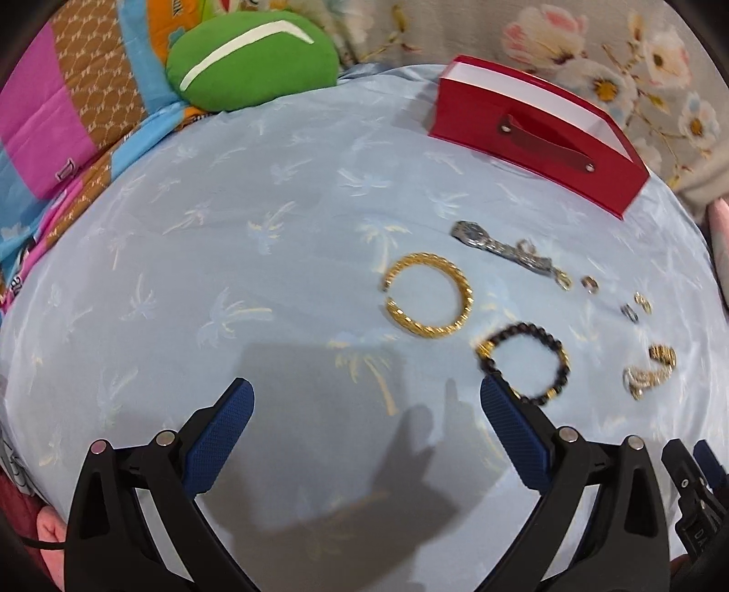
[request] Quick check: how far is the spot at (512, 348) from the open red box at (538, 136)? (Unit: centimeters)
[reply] The distance separating the spot at (512, 348) and the open red box at (538, 136) is roughly 28.6 cm.
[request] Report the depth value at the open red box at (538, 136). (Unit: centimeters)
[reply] The camera is separated from the open red box at (538, 136) by 26.2 cm.
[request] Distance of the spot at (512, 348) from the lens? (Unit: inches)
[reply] Along the camera's viewing axis, the spot at (512, 348) is 6.2 in out.
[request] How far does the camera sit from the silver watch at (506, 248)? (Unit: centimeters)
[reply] Looking through the camera, the silver watch at (506, 248) is about 20.4 cm away.
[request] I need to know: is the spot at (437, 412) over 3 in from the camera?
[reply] Yes.
